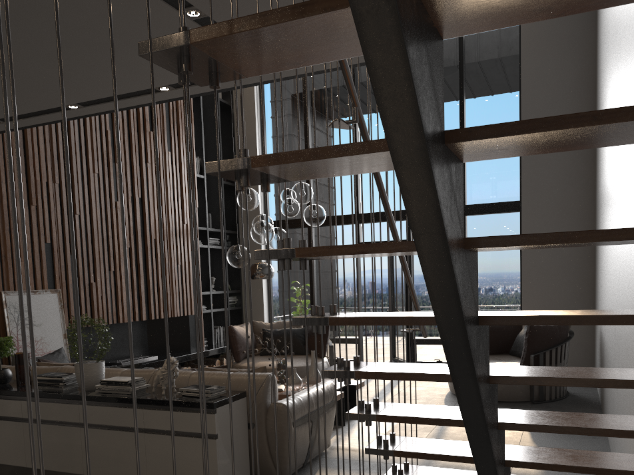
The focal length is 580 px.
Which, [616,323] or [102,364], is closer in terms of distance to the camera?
[616,323]

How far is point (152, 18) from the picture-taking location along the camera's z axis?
2.81 m

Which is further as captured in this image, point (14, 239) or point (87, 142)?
point (87, 142)

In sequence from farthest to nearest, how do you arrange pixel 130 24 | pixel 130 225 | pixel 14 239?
pixel 130 225
pixel 130 24
pixel 14 239

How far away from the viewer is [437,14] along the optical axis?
1.23 m

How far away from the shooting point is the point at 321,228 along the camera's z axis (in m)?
10.1

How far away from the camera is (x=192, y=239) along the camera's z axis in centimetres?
144

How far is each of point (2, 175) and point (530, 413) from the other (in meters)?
5.59

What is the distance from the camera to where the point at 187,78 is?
1395 millimetres

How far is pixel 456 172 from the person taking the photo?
1459 millimetres

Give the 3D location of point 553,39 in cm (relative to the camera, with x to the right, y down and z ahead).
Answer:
(326, -268, 854)

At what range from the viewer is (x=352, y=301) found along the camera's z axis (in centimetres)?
977

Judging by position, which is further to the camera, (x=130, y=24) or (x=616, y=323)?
(x=130, y=24)

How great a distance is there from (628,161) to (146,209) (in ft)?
19.8

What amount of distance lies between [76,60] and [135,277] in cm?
469

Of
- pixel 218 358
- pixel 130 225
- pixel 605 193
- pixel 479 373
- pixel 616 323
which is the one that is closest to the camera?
pixel 616 323

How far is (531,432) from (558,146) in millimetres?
4413

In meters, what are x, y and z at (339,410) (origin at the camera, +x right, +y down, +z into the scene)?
(0.22, 1.70, 5.55)

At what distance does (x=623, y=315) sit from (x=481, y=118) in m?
7.95

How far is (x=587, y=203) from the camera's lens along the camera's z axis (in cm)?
819

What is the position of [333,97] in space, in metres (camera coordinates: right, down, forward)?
(0.28, -2.27, 10.10)

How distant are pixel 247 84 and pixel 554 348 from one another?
4.63 metres

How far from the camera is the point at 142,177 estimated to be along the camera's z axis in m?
7.92
